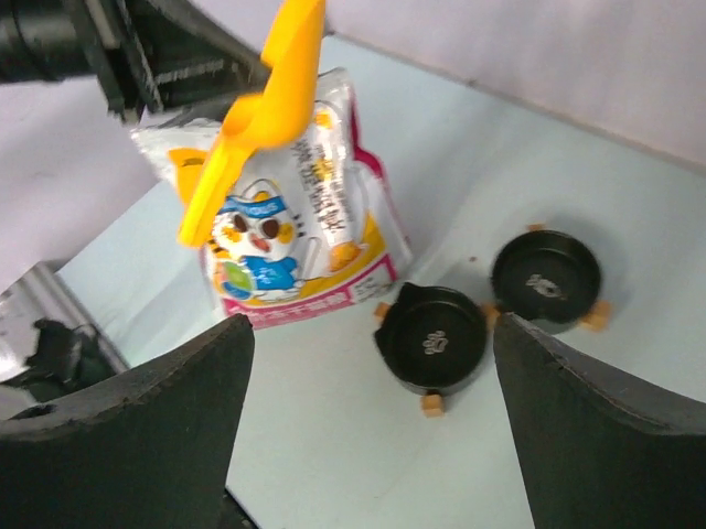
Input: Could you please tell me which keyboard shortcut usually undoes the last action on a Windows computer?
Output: Ctrl + Z
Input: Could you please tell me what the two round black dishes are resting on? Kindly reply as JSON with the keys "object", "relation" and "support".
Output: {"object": "two round black dishes", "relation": "on", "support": "table"}
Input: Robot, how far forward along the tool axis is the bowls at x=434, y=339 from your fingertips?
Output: I'd say 21.7 centimetres.
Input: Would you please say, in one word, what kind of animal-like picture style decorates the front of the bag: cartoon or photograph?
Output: Cartoon
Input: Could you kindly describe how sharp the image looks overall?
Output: Slightly blurry and soft
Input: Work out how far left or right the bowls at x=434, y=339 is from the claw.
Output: Just about 7.5 centimetres right.
